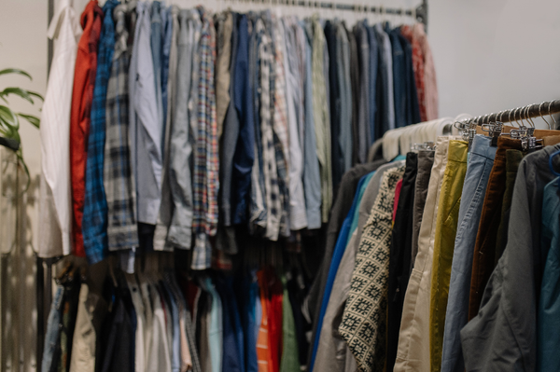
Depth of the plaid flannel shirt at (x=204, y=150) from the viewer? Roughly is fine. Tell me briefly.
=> Looking through the camera, the plaid flannel shirt at (x=204, y=150) is about 1.68 meters away.
